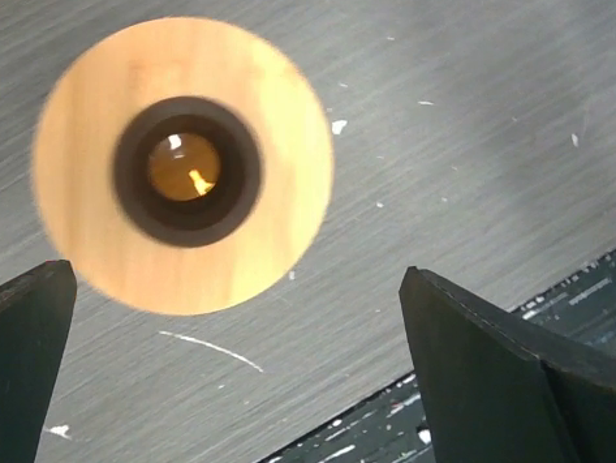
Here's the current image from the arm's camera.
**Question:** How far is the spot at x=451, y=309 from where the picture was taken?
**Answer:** about 11.9 cm

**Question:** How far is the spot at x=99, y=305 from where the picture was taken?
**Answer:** about 36.1 cm

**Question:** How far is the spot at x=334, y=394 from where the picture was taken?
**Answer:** about 42.6 cm

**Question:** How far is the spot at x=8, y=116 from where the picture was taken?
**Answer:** about 31.9 cm

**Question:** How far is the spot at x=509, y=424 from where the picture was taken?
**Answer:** about 9.5 cm

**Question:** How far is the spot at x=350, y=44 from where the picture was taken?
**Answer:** about 37.3 cm

